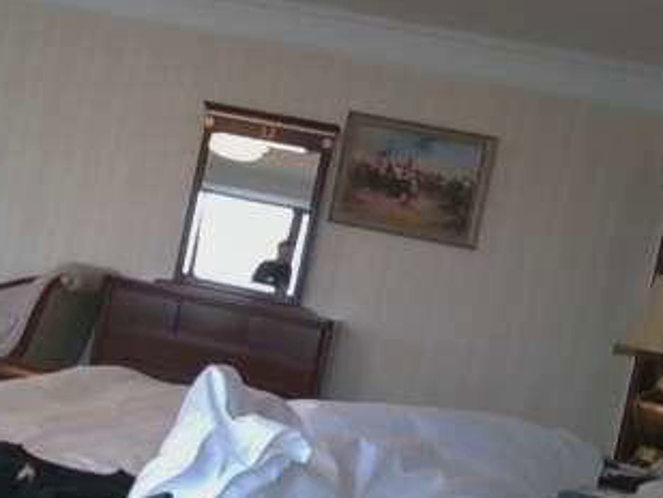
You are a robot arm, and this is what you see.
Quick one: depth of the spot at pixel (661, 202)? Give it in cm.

429.8 cm.

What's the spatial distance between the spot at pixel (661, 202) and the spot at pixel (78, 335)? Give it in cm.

296.9 cm.

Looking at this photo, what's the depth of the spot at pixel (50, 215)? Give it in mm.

4488 mm.

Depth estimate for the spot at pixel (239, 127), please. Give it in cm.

442.4 cm.

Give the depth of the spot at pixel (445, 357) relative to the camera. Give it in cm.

431.2 cm.

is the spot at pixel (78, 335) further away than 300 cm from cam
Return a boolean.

True

